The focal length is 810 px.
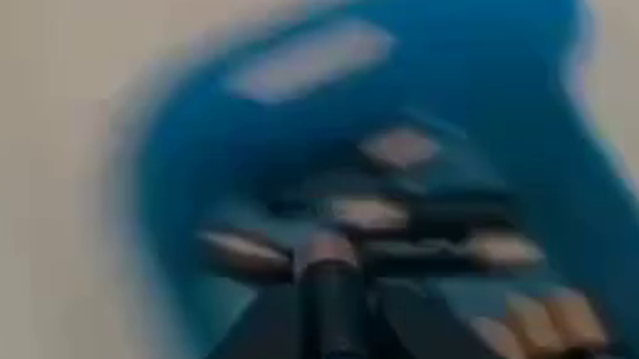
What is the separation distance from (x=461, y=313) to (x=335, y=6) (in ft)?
0.25

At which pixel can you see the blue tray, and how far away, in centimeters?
(216,115), 16.8 centimeters

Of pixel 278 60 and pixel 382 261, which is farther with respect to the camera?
pixel 382 261

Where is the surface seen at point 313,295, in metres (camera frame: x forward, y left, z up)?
(0.099, 0.001, -0.014)

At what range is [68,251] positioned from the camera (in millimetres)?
201

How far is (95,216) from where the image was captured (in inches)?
8.09

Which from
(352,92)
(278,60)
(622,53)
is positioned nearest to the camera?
(278,60)

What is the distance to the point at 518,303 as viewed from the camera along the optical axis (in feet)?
0.64

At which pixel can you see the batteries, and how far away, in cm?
(516, 325), 19.0 cm

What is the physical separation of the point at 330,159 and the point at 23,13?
9.8 centimetres

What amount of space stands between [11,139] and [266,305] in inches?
5.55

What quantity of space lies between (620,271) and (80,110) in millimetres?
141

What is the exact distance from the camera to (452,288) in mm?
194

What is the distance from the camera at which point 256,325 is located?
8.8 cm

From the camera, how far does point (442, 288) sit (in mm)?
194

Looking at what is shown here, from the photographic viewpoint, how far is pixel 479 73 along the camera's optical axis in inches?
7.70

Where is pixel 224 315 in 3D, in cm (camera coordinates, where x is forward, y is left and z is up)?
(19.5, 2.3, -3.3)

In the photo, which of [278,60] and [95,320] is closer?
[278,60]

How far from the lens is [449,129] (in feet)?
0.69
